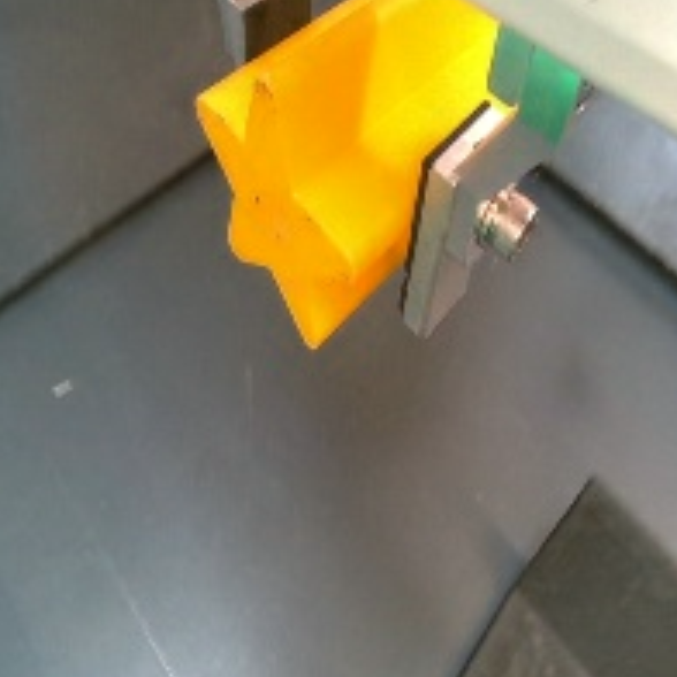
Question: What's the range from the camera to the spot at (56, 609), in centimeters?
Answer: Close to 18.4 cm.

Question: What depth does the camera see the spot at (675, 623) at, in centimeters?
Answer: Approximately 17.3 cm.

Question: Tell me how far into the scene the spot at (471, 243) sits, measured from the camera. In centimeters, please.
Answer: I'd estimate 10.9 cm.

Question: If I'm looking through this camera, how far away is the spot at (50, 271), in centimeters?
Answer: About 23.8 cm from the camera.

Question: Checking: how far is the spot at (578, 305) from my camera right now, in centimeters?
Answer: Estimated at 26.2 cm.

